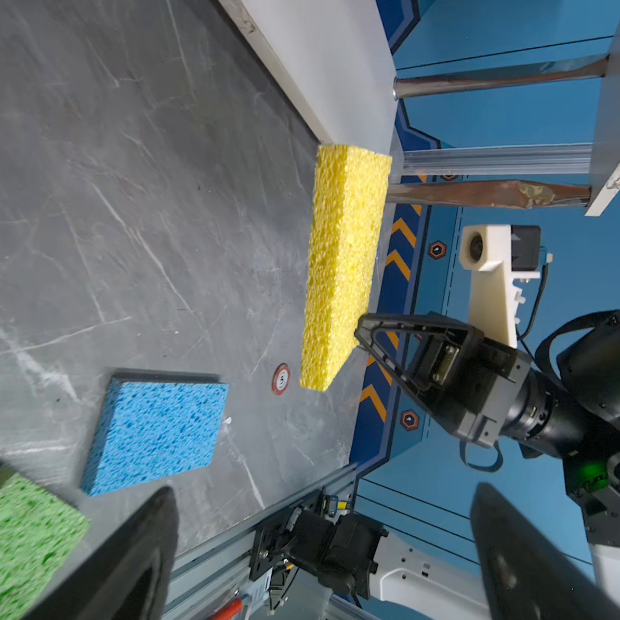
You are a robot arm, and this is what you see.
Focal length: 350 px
[INFO] the blue rectangular sponge at (160, 421) left-right relation to gripper: Left
[INFO] fingertips → the coarse yellow rectangular sponge at (351, 174): 5.4 inches
[INFO] axial distance tip to the blue rectangular sponge at (160, 421): 6.2 inches
